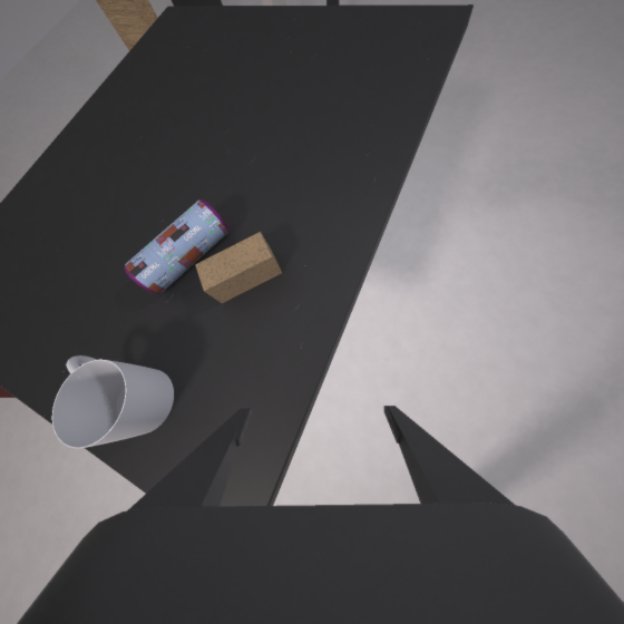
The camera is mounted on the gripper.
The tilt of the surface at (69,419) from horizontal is 89 degrees.
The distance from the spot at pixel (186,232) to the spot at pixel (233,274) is 91mm.
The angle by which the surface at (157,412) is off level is 86 degrees.
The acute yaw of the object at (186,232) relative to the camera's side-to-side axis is 44 degrees.
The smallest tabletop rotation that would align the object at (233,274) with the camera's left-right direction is 25 degrees.
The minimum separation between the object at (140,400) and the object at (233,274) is 109mm.
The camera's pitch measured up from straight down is 21 degrees.
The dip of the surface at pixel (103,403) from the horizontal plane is 87 degrees.
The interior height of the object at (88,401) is 67mm.
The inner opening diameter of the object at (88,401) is 79mm.
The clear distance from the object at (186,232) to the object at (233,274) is 29mm.
